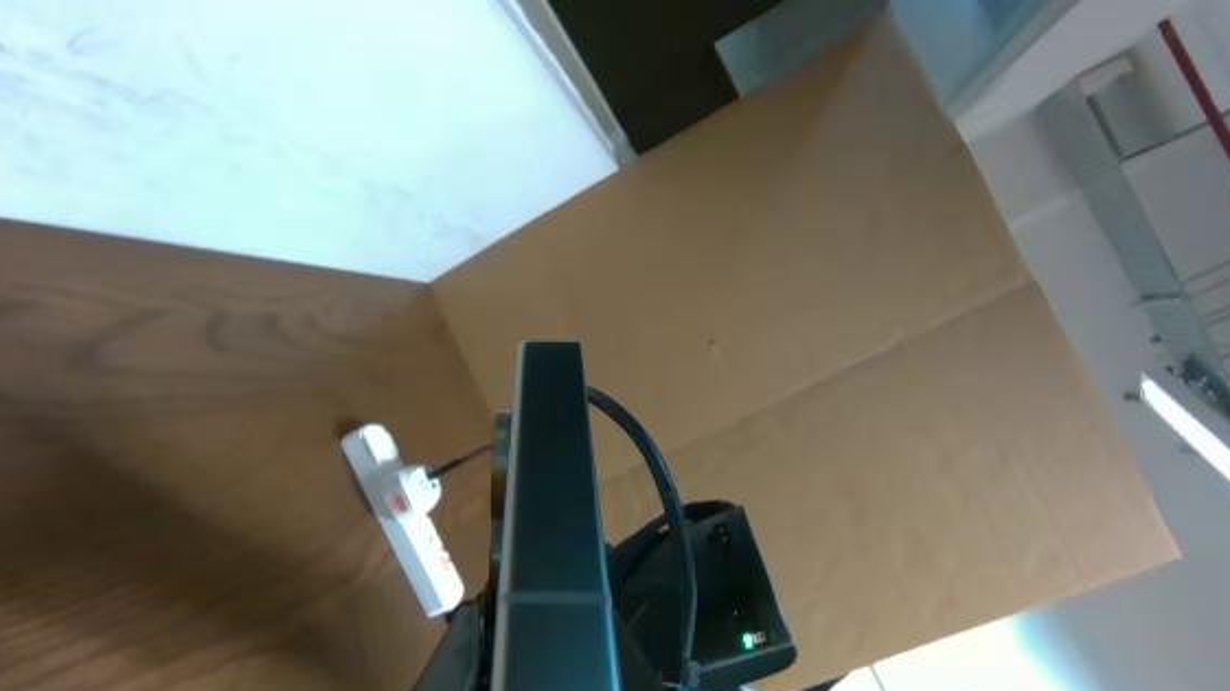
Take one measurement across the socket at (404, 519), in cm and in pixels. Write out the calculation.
Physical size ≈ 6.0 cm
Endpoints: (384, 530), (437, 503)
Size in pixels = sqrt((437 - 384)^2 + (530 - 503)^2) = 59 px
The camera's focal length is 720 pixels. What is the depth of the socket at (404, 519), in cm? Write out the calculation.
Depth = focal length * physical size / size in pixels = 720 * 6.0 / 59 = 73.2 cm
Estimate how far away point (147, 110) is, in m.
0.453
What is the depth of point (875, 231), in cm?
96.0
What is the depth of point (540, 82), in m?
0.674
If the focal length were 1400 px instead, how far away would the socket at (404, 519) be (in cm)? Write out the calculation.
Depth = focal length * physical size / size in pixels = 1400 * 6.0 / 59 = 142.4 cm
